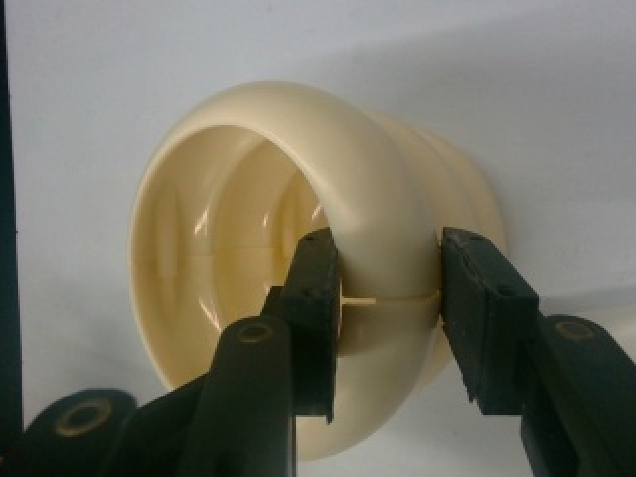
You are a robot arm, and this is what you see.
Work out how far the spot at pixel [106, 66] is from the camera's viewpoint. I need it in centimeters. Answer in a sentence.
Seen from the camera, the spot at pixel [106, 66] lies at a depth of 32.3 centimetres.
Work out how far the cup at [233, 199] is from the camera's viewpoint. I need it in centimeters. Answer in a sentence.
Seen from the camera, the cup at [233, 199] lies at a depth of 16.6 centimetres.
Work out how far the spot at pixel [289, 420] is from the camera's viewpoint. I need it in centimeters. Answer in a sentence.
Seen from the camera, the spot at pixel [289, 420] lies at a depth of 5.4 centimetres.
Work out how far the spot at pixel [545, 30] is from the camera's viewpoint. I need it in centimeters. Answer in a sentence.
Seen from the camera, the spot at pixel [545, 30] lies at a depth of 14.8 centimetres.
Work out how far the spot at pixel [631, 142] is from the camera's viewpoint. I need it in centimeters. Answer in a sentence.
Seen from the camera, the spot at pixel [631, 142] lies at a depth of 13.4 centimetres.
Work out how far the spot at pixel [189, 82] is from the camera's viewpoint. I need it in centimeters. Answer in a sentence.
Seen from the camera, the spot at pixel [189, 82] lies at a depth of 26.8 centimetres.
What's the camera depth reading for the spot at pixel [603, 44]? I need it in centimeters. Answer in a sentence.
The spot at pixel [603, 44] lies at roughly 13.7 centimetres from the camera.
What depth does the camera see the spot at pixel [517, 102] at? I need it in centimeters. Answer in a sentence.
The distance between the lens and the spot at pixel [517, 102] is 15.5 centimetres.
